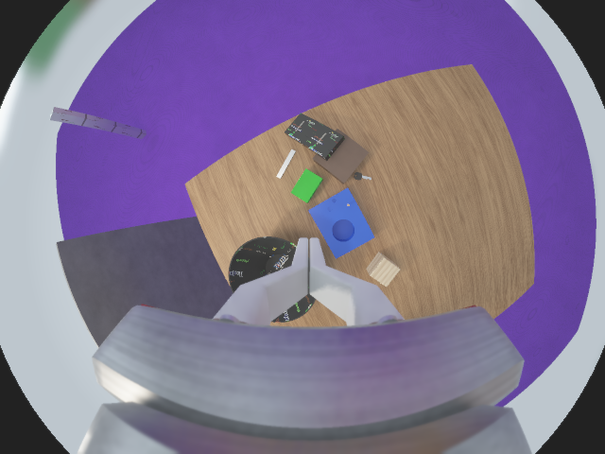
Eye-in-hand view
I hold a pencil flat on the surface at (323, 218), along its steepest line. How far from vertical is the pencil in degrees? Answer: 90
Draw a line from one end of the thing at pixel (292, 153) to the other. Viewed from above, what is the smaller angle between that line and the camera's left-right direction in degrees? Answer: 61
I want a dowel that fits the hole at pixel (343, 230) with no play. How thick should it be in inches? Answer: 2.0
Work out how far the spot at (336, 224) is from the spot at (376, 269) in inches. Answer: 5.6
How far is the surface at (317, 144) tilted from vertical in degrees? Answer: 71
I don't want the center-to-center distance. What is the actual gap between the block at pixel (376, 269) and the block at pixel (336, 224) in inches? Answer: 1.8
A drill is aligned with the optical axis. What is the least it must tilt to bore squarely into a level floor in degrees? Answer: 11
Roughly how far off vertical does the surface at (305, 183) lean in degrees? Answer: 90
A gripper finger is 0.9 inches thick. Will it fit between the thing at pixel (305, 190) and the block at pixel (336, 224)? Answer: No.
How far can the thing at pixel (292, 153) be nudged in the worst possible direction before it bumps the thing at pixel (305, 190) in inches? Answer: 1.7
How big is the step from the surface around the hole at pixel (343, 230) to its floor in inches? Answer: 1.1
